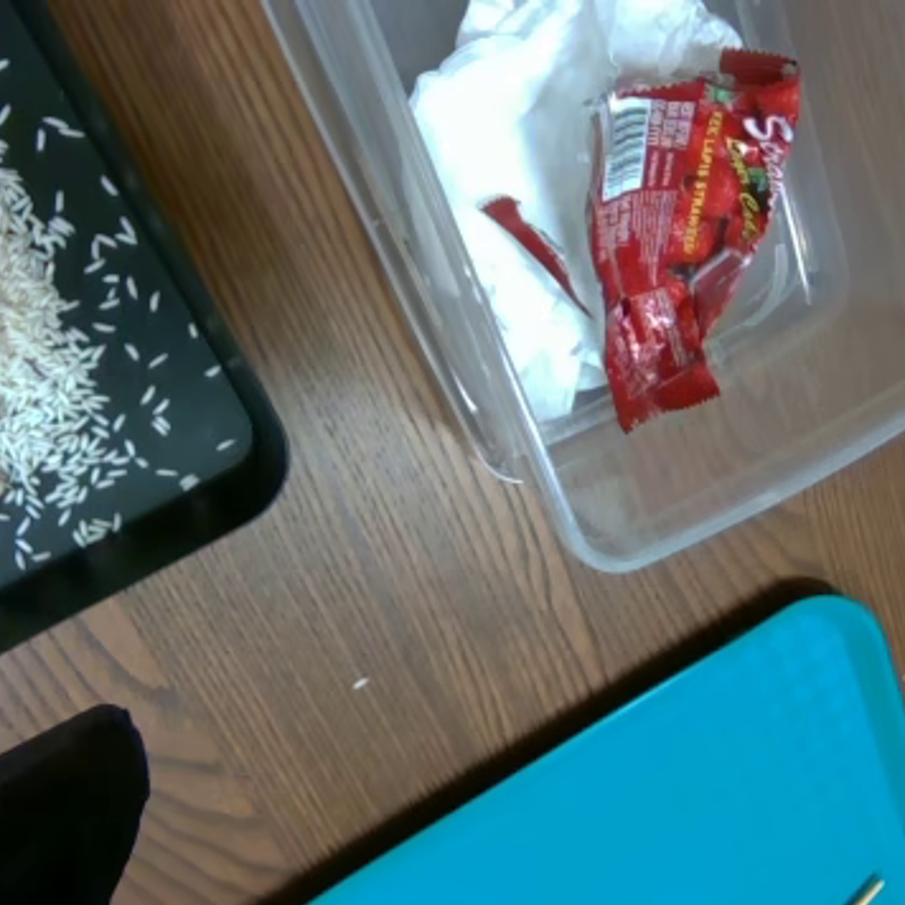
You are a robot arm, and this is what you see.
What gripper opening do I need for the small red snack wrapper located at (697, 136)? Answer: To fit around the small red snack wrapper located at (697, 136), the fingers should spread 6.0cm.
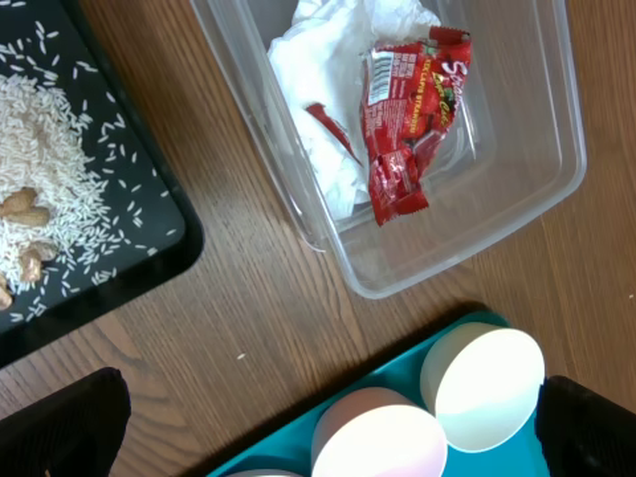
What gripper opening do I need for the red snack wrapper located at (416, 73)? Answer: To fit around the red snack wrapper located at (416, 73), the fingers should spread 6.0cm.
